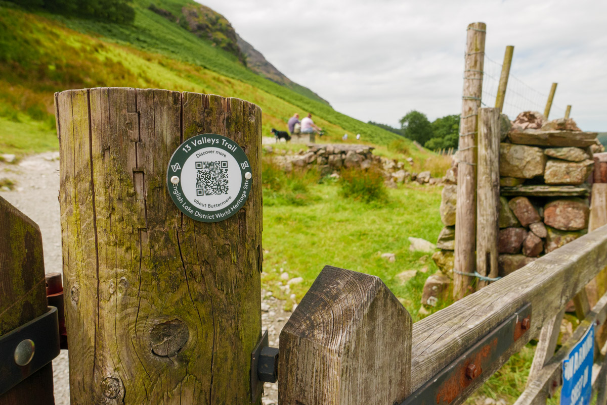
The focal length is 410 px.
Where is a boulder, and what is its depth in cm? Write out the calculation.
Position in the image: (552, 138)
Edge pixels: (508, 136), (596, 139)
Size in the image = sqrt((596 - 508)^2 + (139 - 136)^2) = 88 px
Real size: about 47.6 cm
Distance from the camera = focal length * real size / size in the image = 410 * 47.6 / 88 = 221.8 cm
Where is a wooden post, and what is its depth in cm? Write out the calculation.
Position in the image: (468, 160)
Edge pixels: (458, 299), (475, 22)
Size in the image = sqrt((475 - 458)^2 + (299 - 22)^2) = 278 px
Real size: about 151.3 cm
Distance from the camera = focal length * real size / size in the image = 410 * 151.3 / 278 = 223.1 cm
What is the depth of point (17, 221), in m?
0.552
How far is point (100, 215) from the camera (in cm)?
55.1
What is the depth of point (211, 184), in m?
0.588
